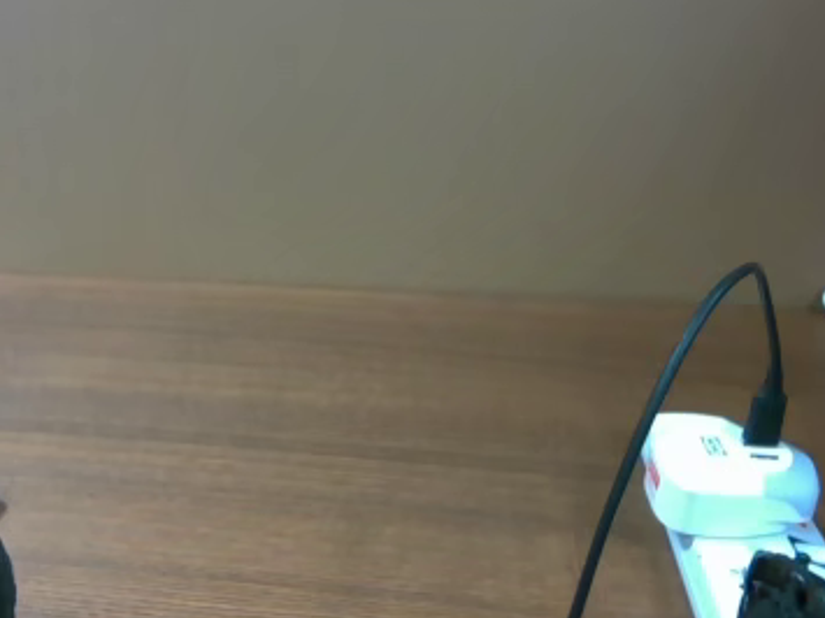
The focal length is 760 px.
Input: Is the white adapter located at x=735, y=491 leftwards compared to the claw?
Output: No
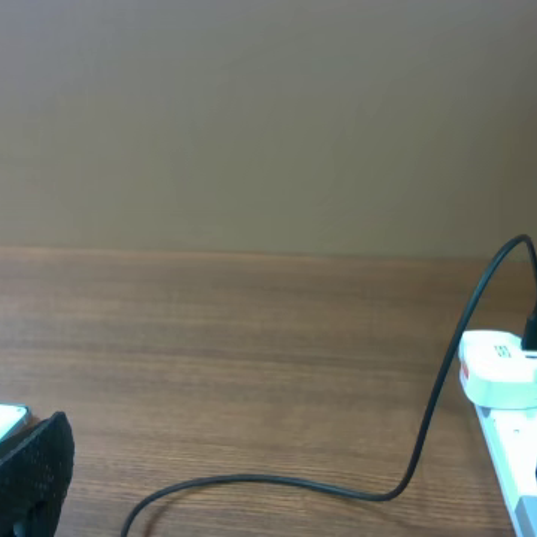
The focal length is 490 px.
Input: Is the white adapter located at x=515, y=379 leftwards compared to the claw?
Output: No
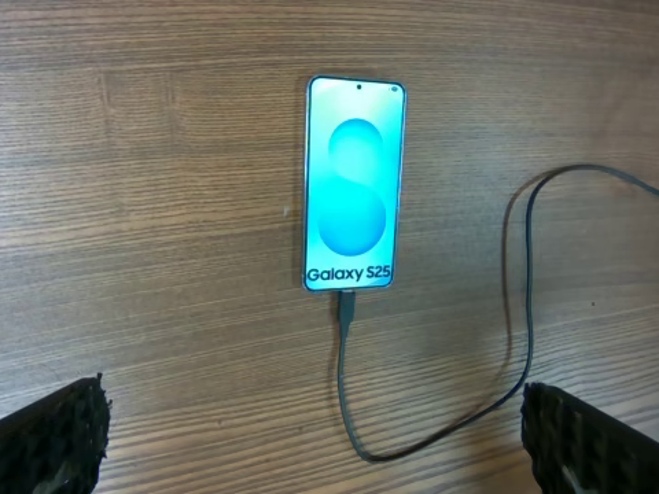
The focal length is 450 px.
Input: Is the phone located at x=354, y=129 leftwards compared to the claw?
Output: No
